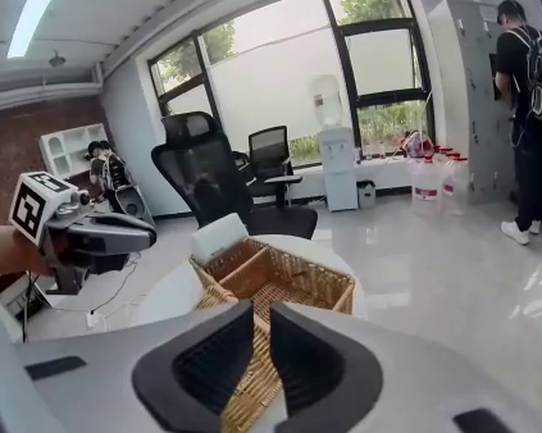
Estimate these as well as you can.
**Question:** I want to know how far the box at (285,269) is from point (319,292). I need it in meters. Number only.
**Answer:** 0.079

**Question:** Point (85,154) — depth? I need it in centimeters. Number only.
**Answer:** 216.6

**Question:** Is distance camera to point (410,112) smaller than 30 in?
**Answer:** Nope.

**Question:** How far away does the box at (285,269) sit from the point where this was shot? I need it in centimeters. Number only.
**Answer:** 35.9

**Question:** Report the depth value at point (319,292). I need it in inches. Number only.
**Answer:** 12.1

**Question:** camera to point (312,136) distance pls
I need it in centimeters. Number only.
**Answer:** 231.4

